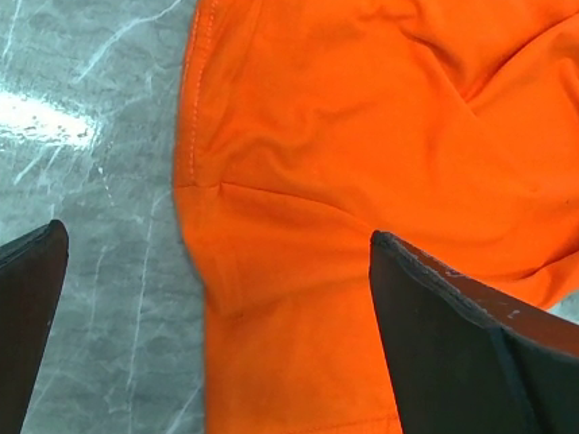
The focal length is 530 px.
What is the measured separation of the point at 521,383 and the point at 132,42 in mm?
234

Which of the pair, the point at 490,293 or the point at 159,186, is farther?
the point at 159,186

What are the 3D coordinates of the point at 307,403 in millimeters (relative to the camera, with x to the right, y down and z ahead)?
(9, 101, 298)

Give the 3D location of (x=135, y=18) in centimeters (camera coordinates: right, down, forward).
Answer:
(-7.7, -10.0, 25.2)

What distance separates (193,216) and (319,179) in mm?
72

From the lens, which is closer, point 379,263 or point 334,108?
point 379,263

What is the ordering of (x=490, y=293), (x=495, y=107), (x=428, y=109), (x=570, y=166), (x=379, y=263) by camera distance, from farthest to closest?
1. (x=570, y=166)
2. (x=495, y=107)
3. (x=428, y=109)
4. (x=379, y=263)
5. (x=490, y=293)

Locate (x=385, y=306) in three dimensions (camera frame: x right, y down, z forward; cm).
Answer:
(2.4, 2.2, 13.9)

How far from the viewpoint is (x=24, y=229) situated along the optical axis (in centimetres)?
23.6

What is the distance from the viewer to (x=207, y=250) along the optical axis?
0.267 m

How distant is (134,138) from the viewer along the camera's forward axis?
25.4 centimetres

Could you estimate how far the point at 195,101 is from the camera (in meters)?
0.256

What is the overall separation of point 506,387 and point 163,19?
0.778 feet

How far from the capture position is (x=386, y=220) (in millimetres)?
308

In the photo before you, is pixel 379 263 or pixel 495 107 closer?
pixel 379 263

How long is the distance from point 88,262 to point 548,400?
0.221 metres

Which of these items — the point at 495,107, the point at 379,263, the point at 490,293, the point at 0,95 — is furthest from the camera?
the point at 495,107

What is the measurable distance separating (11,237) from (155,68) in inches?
4.23

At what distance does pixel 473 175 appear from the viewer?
33.2 cm

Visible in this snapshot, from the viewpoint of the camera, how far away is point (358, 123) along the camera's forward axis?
30.1cm

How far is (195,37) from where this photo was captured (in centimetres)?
25.4

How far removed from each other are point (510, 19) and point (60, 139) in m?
0.274

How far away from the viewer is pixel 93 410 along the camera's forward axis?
0.831 ft
